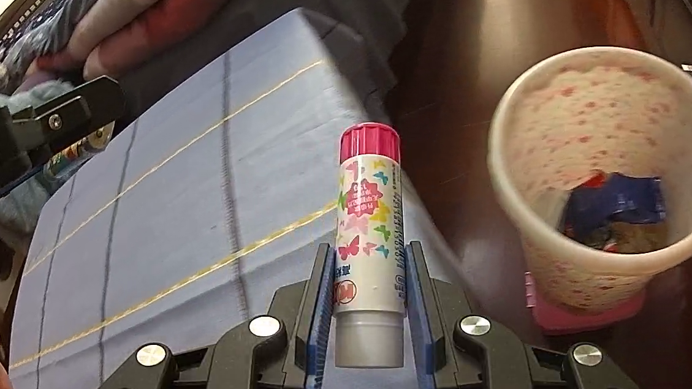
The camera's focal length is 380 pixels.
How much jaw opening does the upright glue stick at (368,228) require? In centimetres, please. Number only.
2.2
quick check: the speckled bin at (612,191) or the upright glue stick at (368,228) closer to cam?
upright glue stick
